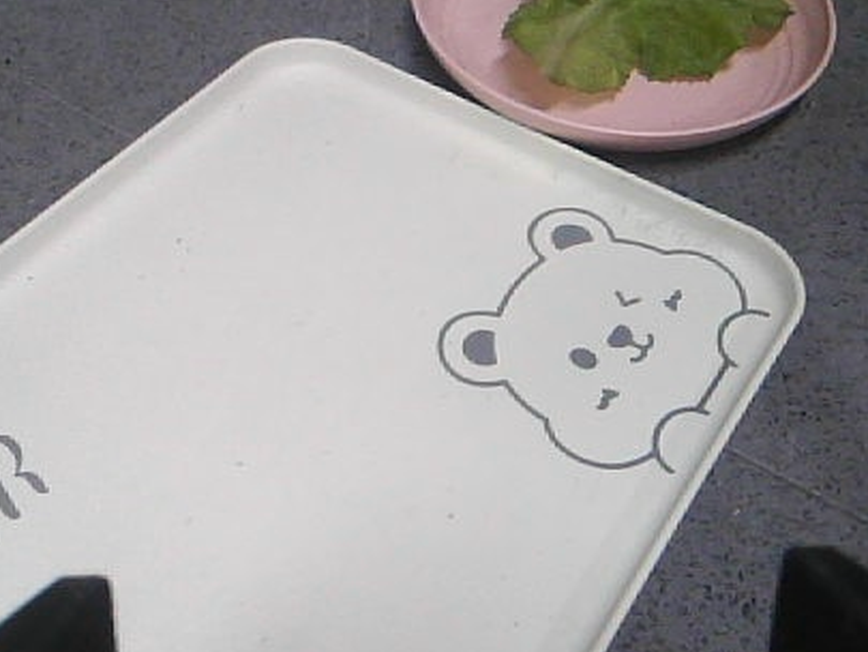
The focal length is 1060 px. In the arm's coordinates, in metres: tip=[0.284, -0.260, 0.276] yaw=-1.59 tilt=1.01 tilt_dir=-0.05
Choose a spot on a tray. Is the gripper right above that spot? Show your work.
Tray: pixel (356, 372)
Where the gripper would land: below the image
Gap right in the image: about -0.016 m
Gap up in the image: about 0.180 m
Image right, in the arm's axes = (cos(yaw), sin(yaw)) = (cos(-1.59), sin(-1.59)) = (-0.019, -1.000)
Image up, in the arm's axes = (-sin(yaw), cos(yaw)) = (1.000, -0.019)
Move = gap right * image right + gap up * image up = -0.016 * (-0.019, -1.000) + 0.180 * (1.000, -0.019) = (0.180, 0.013) m
Target = tip + move = (0.284, -0.260) + (0.180, 0.013) = (0.464, -0.247) m
Length of the move = sqrt(0.180^2 + 0.013^2) = 0.180 m
Lined up (within 0.02 m)? 0.180 >= 0.02, so no
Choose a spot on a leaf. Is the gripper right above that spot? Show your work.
Leaf: pixel (665, 3)
Where the gripper would land: below the image
Gap right in the image: about 0.120 m
Gap up in the image: about 0.383 m
Image right, in the arm's axes = (cos(yaw), sin(yaw)) = (cos(-1.59), sin(-1.59)) = (-0.019, -1.000)
Image up, in the arm's axes = (-sin(yaw), cos(yaw)) = (1.000, -0.019)
Move = gap right * image right + gap up * image up = 0.120 * (-0.019, -1.000) + 0.383 * (1.000, -0.019) = (0.381, -0.127) m
Target = tip + move = (0.284, -0.260) + (0.381, -0.127) = (0.665, -0.387) m
Length of the move = sqrt(0.381^2 + (-0.127)^2) = 0.402 m
Lined up (within 0.02 m)? 0.402 >= 0.02, so no
